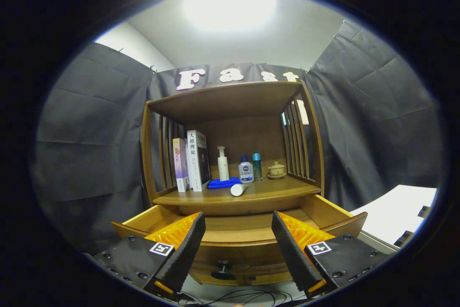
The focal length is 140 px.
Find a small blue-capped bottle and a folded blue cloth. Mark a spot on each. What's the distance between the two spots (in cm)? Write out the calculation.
Small blue-capped bottle: pixel (245, 169), depth ≈ 59.0 cm
Folded blue cloth: pixel (223, 183), depth ≈ 54.6 cm
Difference in the image plane ≈ 10.8 cm
Depth difference = 59.0 - 54.6 = 4.4 cm
Total distance = sqrt(difference in the image plane^2 + depth difference^2) = sqrt(10.8^2 + 4.4^2) = 11.7 cm
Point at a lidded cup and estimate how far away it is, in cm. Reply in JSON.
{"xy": [277, 170], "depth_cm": 59.6}
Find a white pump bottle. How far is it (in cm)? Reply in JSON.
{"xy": [222, 164], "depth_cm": 60.1}
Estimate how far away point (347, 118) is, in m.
0.83
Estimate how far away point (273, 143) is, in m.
0.70
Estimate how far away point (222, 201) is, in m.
0.37
